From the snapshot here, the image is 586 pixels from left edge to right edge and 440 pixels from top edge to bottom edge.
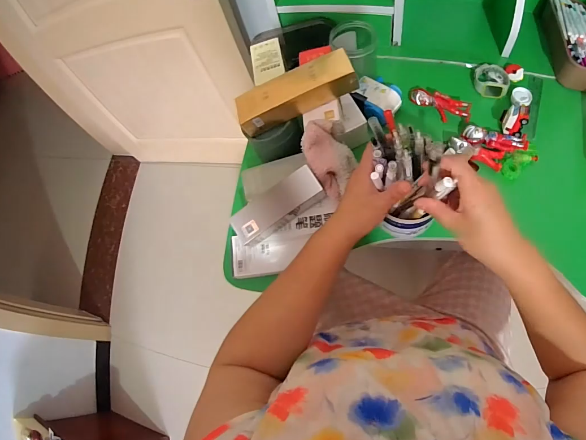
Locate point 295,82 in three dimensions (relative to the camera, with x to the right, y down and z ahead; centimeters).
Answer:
(-0.4, -18.6, 45.2)

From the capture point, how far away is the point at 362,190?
409 millimetres

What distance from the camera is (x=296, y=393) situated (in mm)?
311

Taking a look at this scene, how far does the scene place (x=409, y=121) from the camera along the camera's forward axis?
1.762 ft

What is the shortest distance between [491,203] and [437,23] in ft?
1.62

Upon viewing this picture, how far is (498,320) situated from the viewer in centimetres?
55.4

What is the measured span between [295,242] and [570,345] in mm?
394

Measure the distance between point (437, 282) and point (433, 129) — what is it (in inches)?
12.44

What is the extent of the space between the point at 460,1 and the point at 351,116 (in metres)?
0.40

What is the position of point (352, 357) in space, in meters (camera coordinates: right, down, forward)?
(0.057, 0.151, 0.356)

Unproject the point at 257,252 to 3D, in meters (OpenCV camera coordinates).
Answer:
(-0.055, 0.048, 0.527)

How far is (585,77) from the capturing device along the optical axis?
0.44 metres

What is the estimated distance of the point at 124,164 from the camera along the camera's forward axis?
162.0 centimetres

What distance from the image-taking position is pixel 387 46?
602mm

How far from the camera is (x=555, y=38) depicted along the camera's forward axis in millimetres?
475

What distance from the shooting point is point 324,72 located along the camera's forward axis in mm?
439
